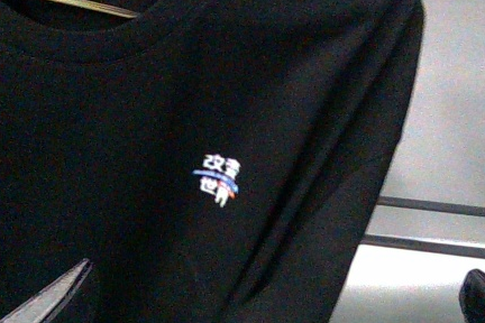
> How far off is the black small-print T-shirt near [156, 90] from the hand's fingertips? Tell me briefly.
I'd put it at 187 millimeters.
